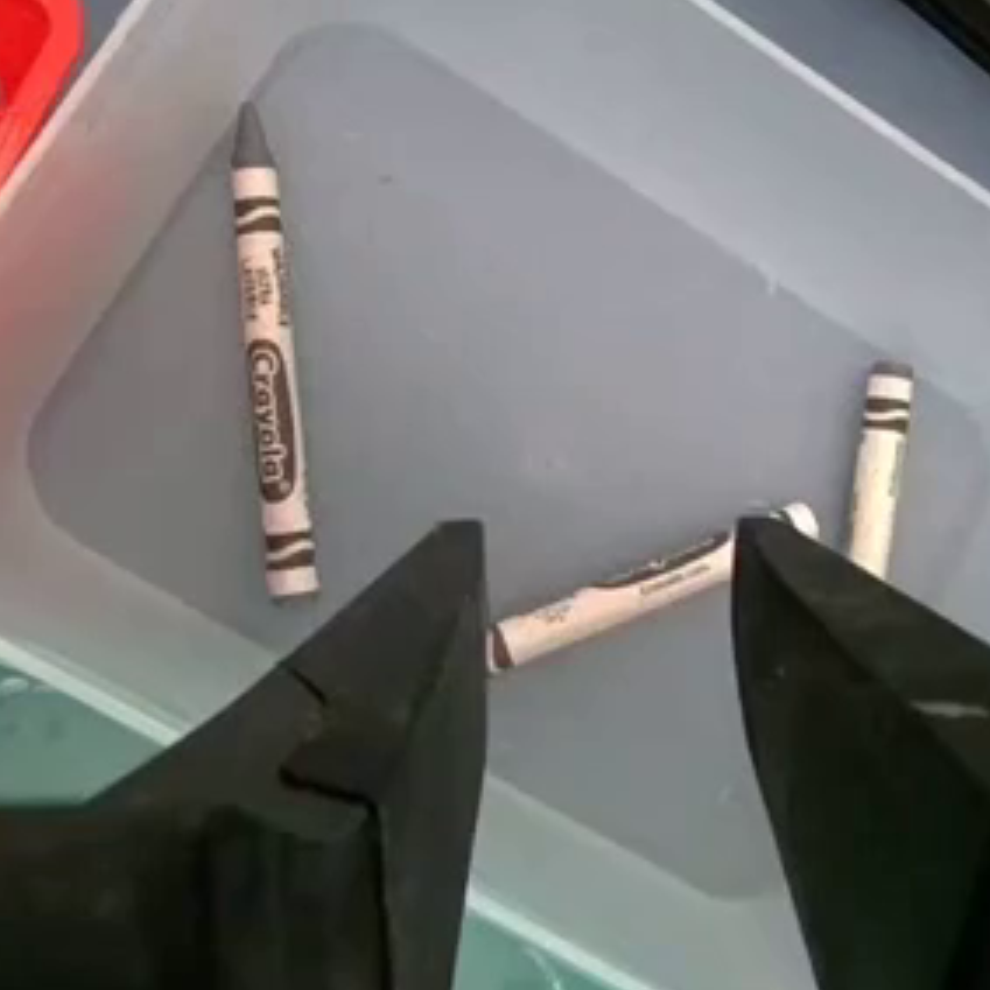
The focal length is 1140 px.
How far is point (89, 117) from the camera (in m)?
0.149
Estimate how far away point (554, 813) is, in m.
0.212
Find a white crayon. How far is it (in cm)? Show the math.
Pixel: (257, 211)
Edge pixels: (247, 106), (293, 601)
Span in pixels = sqrt((293 - 247)^2 + (601 - 106)^2) = 497 px
True span: about 8.9 cm
Distance = focal length * true span / span in pixels = 1140 * 8.9 / 497 = 20.4 cm
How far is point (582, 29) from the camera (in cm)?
18.5
